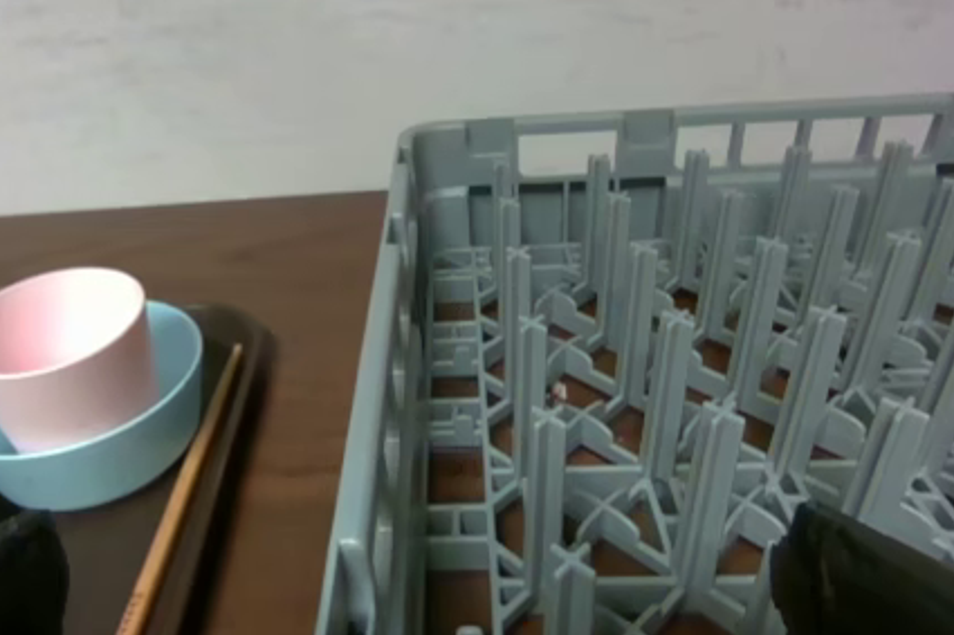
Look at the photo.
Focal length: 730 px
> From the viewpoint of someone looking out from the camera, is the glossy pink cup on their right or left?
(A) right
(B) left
(B) left
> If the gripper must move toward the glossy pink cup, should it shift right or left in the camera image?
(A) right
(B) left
(B) left
